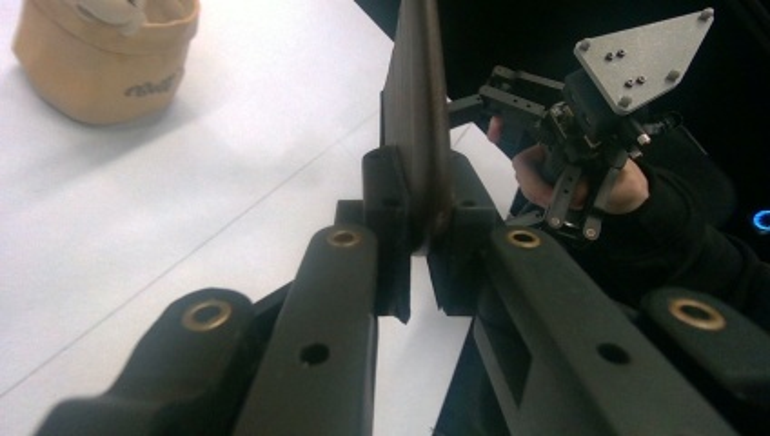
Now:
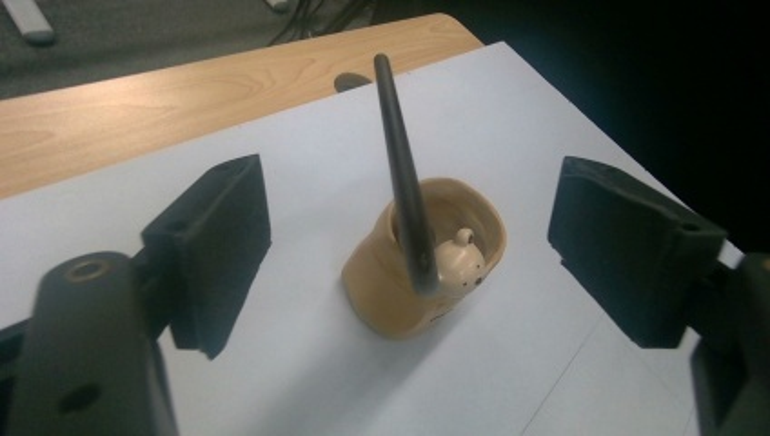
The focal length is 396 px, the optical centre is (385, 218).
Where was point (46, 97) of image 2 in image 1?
out of view
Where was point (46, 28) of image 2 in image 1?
out of view
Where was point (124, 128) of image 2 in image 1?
out of view
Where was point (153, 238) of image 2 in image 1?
on the gripper
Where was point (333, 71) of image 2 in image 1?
out of view
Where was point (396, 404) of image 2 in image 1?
[94, 181]
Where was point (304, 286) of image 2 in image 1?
out of view
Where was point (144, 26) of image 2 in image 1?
out of view
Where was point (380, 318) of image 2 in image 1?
[63, 90]
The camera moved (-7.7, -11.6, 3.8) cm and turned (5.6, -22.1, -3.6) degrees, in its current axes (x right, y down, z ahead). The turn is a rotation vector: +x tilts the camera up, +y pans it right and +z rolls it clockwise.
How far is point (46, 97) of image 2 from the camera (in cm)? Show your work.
In image 1: out of view, so can't triangulate
Depth ≈ 29.1 cm
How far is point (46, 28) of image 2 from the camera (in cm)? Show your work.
In image 1: out of view, so can't triangulate
Depth ≈ 106.9 cm
